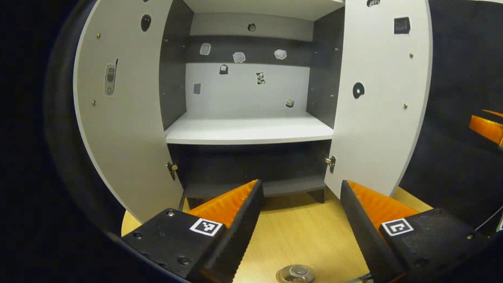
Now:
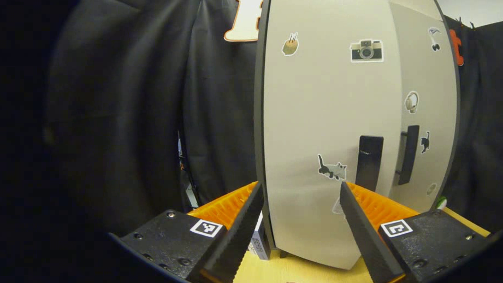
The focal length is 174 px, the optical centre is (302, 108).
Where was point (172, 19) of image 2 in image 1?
out of view
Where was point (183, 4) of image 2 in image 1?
out of view
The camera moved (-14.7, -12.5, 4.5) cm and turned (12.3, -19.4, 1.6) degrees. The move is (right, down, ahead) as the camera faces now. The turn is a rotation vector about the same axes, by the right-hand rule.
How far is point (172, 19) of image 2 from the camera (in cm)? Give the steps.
In image 1: out of view, so can't triangulate
Depth ≈ 47.8 cm
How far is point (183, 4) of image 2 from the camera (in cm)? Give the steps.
In image 1: out of view, so can't triangulate
Depth ≈ 51.7 cm
